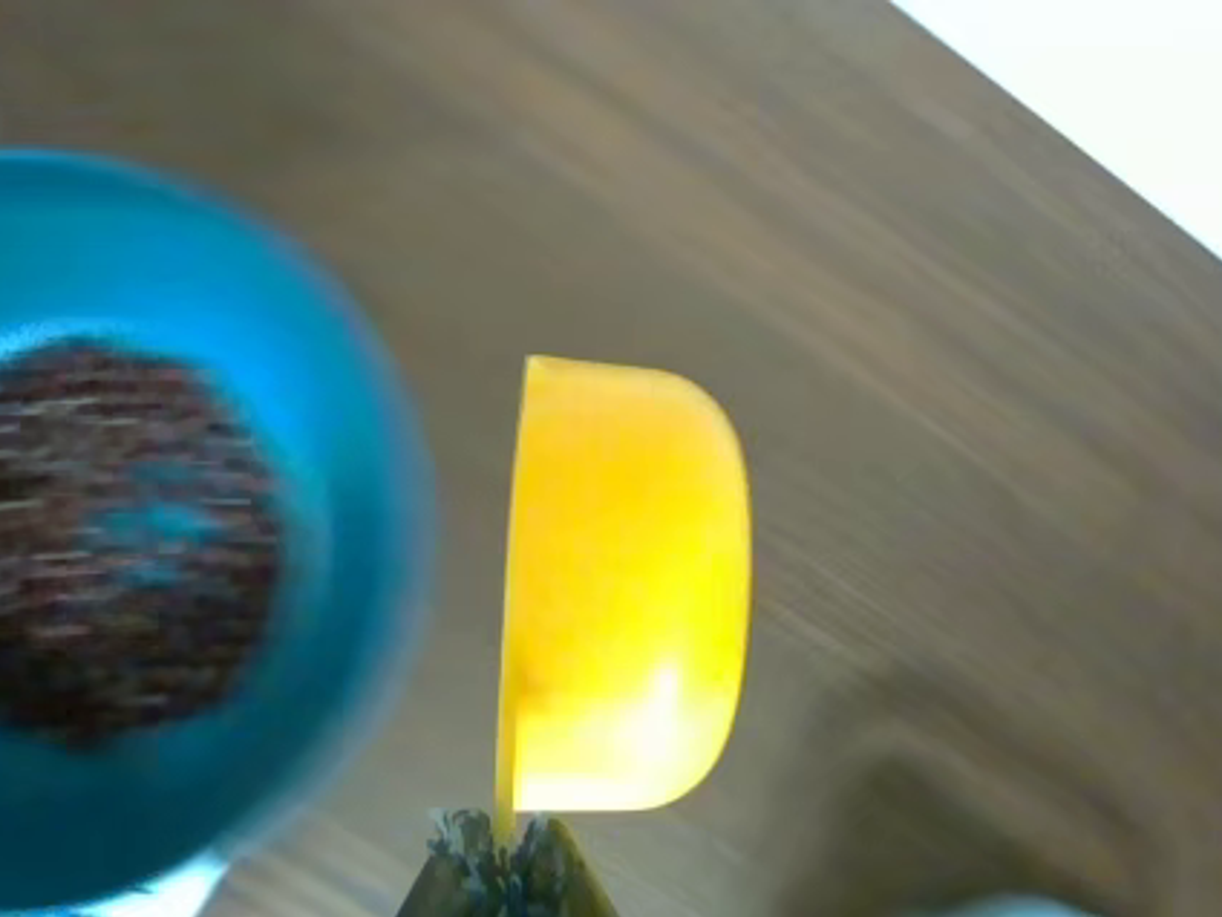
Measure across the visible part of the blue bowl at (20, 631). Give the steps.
True size ≈ 16.6 cm
Edges: (20, 154), (20, 909)
Size in the image = 909 − 154 = 755 px
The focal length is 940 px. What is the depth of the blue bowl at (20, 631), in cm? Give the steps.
Distance = focal length × true size ÷ size in the image = 940 × 16.6 ÷ 755 = 20.7 cm
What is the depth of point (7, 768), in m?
0.245
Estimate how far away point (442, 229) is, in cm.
33.2
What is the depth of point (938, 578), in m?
0.363
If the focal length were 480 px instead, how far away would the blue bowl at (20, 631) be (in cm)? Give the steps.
Distance = focal length × true size ÷ size in the image = 480 × 16.6 ÷ 755 = 10.6 cm
